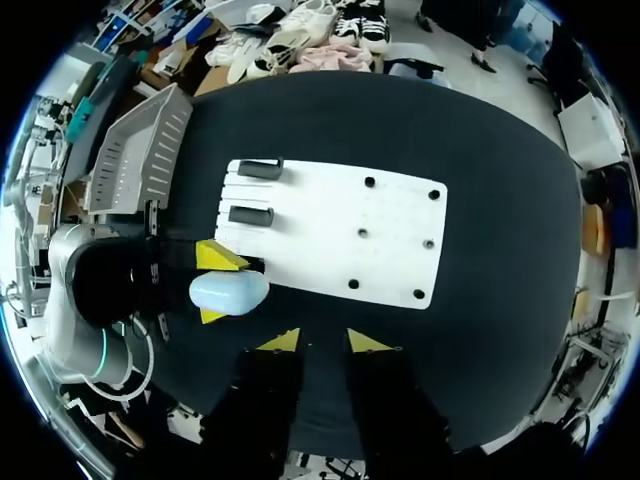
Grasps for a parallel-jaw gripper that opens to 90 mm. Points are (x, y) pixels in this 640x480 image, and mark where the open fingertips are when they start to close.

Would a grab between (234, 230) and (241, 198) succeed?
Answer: Yes

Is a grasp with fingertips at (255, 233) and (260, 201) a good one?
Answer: Yes

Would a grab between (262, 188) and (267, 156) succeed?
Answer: Yes

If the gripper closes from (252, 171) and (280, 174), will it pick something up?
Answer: No

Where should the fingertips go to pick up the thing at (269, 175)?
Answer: [[262, 187], [268, 157]]

